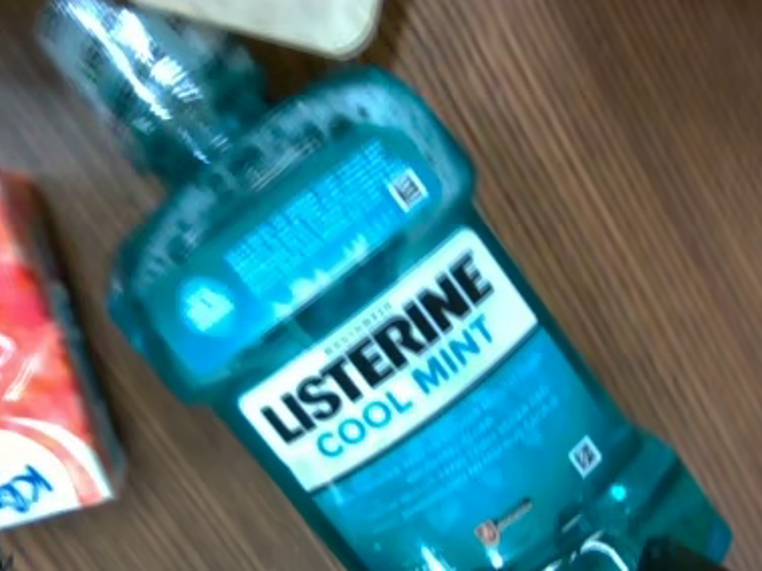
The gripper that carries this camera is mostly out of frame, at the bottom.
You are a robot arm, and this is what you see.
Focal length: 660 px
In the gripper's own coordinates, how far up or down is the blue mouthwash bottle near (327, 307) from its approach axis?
up 2.8 centimetres
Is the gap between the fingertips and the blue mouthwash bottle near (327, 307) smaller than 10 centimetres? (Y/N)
Y
